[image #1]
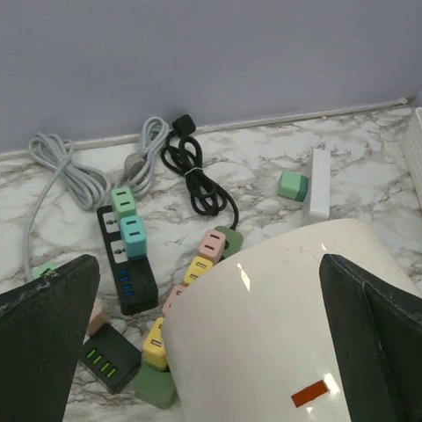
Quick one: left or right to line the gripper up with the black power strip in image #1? left
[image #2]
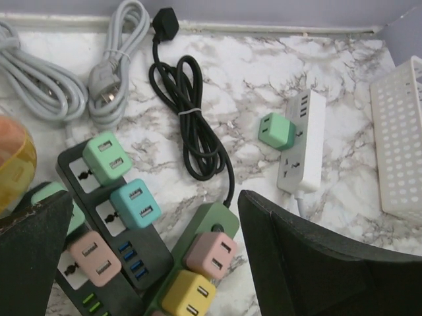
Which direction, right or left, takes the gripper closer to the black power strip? left
